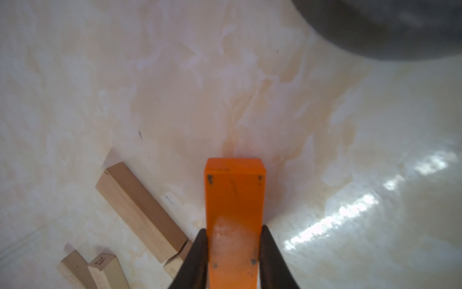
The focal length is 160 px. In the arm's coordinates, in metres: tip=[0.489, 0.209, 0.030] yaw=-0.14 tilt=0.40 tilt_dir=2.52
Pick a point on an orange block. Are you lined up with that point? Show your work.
Orange block: pixel (234, 178)
Going straight down, the gripper lands at: (230, 237)
Error right in the image: about 0.006 m
Error up in the image: about 0.042 m
Image right, in the arm's axes = (cos(yaw), sin(yaw)) = (cos(-0.14), sin(-0.14)) = (0.990, -0.140)
Image up, in the arm's axes = (-sin(yaw), cos(yaw)) = (0.140, 0.990)
Move = error right * image right + error up * image up = 0.006 * (0.990, -0.140) + 0.042 * (0.140, 0.990) = (0.012, 0.041) m
Target = tip + move = (0.489, 0.209) + (0.012, 0.041) = (0.501, 0.250) m
Length of the move = sqrt(0.012^2 + 0.041^2) = 0.043 m
Lined up (within 0.02 m)? 0.043 >= 0.02, so no
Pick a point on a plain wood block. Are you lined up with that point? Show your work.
Plain wood block: pixel (135, 205)
Going straight down, the gripper lands at: (230, 237)
Error right in the image: about -0.070 m
Error up in the image: about 0.004 m
Image right, in the arm's axes = (cos(yaw), sin(yaw)) = (cos(-0.14), sin(-0.14)) = (0.990, -0.140)
Image up, in the arm's axes = (-sin(yaw), cos(yaw)) = (0.140, 0.990)
Move = error right * image right + error up * image up = -0.070 * (0.990, -0.140) + 0.004 * (0.140, 0.990) = (-0.069, 0.014) m
Target = tip + move = (0.489, 0.209) + (-0.069, 0.014) = (0.420, 0.223) m
Length of the move = sqrt((-0.069)^2 + 0.014^2) = 0.070 m
Lined up (within 0.02 m)? 0.070 >= 0.02, so no
